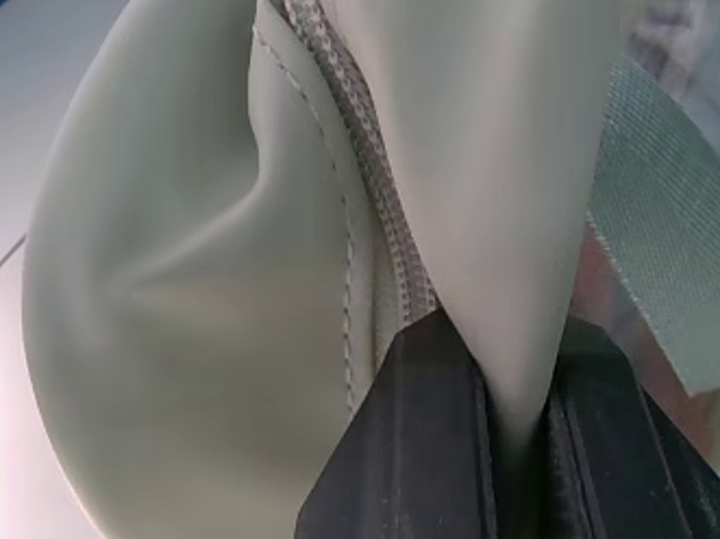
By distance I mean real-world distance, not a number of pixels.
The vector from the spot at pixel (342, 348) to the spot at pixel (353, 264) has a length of 1.1 cm.
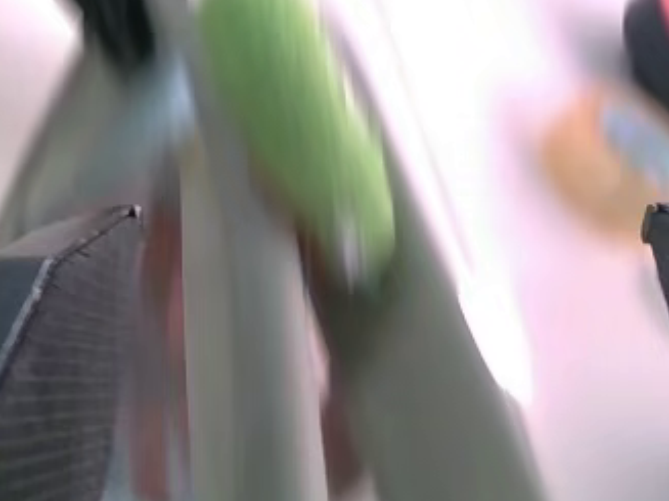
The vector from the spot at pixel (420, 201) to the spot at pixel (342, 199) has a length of 3.7 cm.
